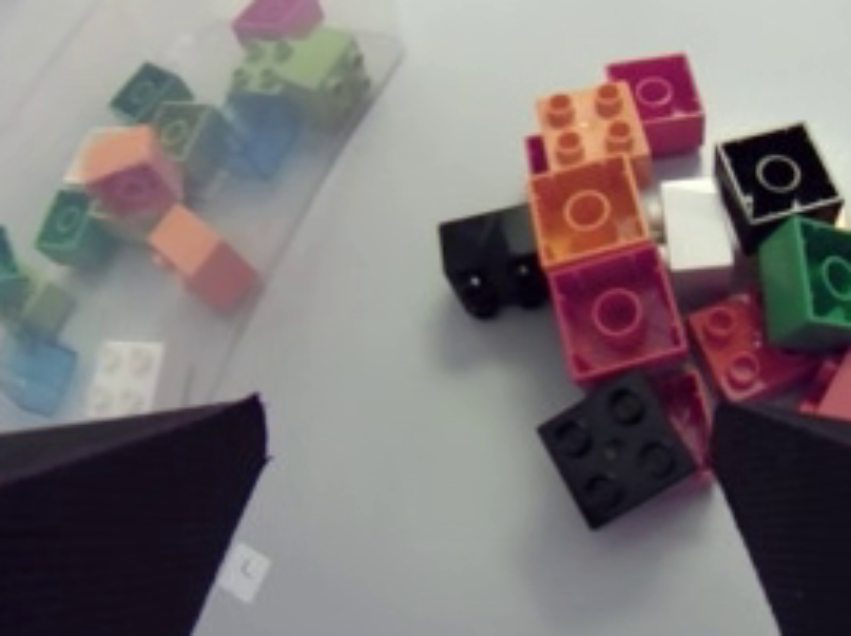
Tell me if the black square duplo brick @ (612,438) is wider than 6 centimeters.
no
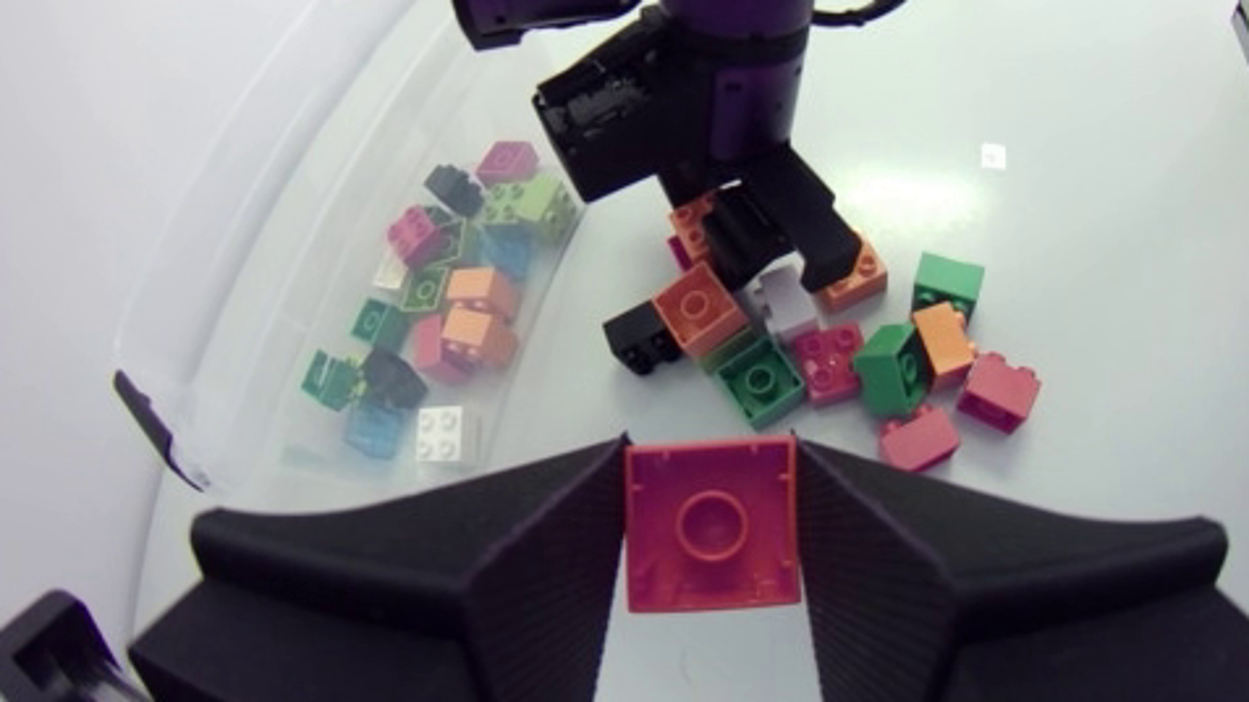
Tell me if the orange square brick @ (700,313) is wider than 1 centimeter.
yes
